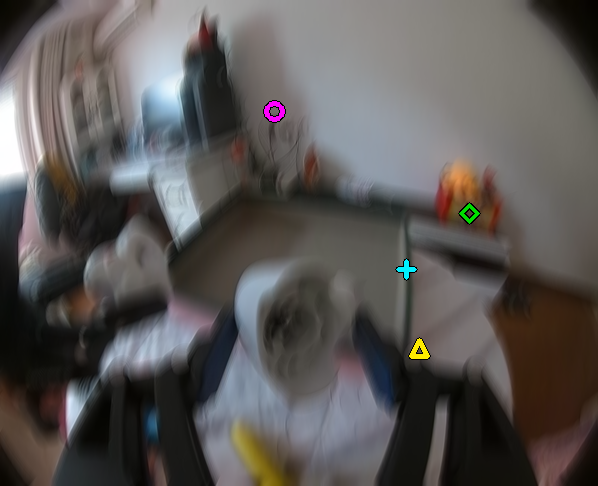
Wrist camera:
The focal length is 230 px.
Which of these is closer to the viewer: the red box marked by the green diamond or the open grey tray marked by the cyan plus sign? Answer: the open grey tray
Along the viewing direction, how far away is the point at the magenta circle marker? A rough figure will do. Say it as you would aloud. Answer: forty-three inches
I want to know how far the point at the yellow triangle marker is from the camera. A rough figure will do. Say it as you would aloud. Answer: eight inches
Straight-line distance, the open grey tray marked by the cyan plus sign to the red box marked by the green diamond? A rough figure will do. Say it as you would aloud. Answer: thirty-seven inches
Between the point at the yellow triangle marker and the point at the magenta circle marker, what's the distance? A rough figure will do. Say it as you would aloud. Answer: fifty-one inches
